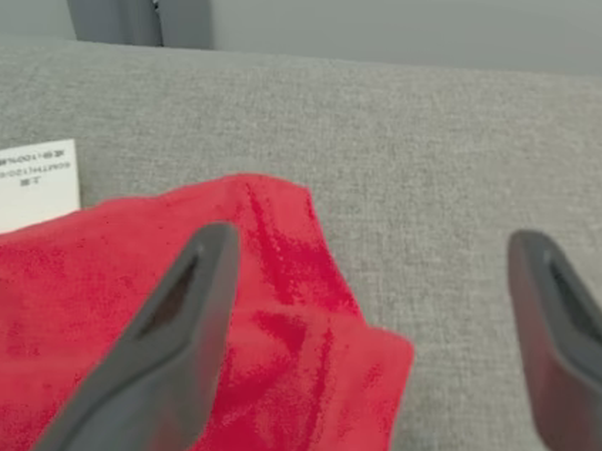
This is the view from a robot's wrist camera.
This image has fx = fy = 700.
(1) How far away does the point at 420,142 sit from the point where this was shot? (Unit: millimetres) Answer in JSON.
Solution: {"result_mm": 245}
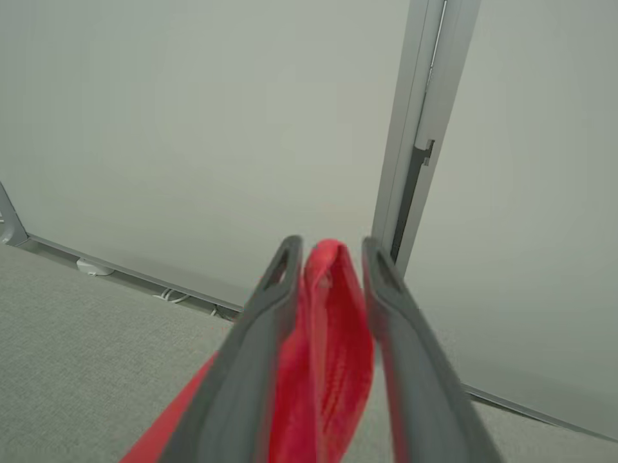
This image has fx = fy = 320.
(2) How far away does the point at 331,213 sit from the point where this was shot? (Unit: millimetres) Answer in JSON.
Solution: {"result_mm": 481}
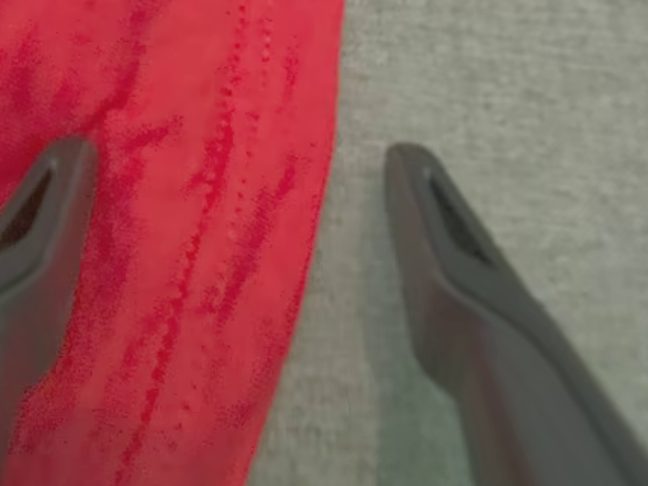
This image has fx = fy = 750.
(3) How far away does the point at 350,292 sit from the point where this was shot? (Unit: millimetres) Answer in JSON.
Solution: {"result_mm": 104}
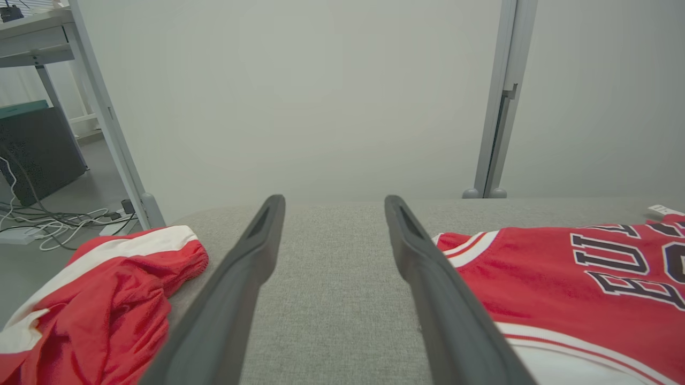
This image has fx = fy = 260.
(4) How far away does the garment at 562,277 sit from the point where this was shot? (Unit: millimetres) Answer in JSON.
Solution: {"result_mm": 206}
